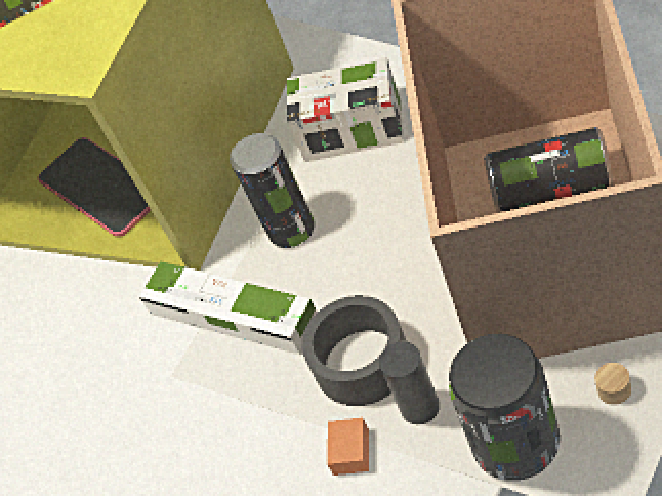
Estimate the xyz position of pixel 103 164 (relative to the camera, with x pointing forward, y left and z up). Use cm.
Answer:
(154.0, 26.4, 9.6)

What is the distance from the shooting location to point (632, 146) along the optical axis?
48.57 inches

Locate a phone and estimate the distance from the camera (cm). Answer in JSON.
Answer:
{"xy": [97, 187], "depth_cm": 152.0}

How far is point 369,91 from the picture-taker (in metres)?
1.424

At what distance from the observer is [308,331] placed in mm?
1281

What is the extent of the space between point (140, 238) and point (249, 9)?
281 millimetres

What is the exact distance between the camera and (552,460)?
3.841 feet

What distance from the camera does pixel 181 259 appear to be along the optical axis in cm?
141.2

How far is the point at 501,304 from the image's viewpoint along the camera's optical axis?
3.847 feet

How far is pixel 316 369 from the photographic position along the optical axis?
125.0 centimetres

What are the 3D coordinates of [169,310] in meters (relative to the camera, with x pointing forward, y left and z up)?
(1.379, 0.169, -0.066)

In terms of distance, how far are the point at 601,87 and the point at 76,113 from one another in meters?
0.641

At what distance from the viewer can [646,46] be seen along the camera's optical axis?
7.727 ft

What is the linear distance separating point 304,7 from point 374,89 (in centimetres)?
128.3

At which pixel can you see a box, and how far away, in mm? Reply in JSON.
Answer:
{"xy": [345, 109], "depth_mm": 1418}
